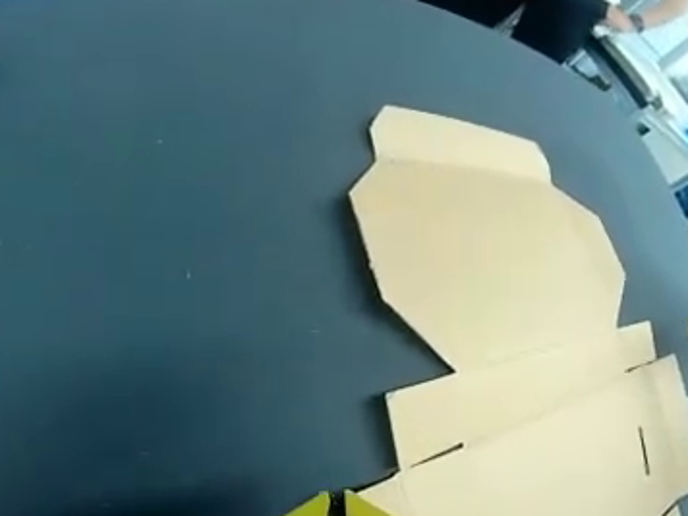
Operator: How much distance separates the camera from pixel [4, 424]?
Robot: 11.5 cm
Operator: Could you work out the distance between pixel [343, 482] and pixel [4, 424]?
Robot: 15.3 cm
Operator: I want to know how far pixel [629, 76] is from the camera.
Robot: 103.3 cm
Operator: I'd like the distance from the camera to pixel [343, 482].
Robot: 15.7 cm
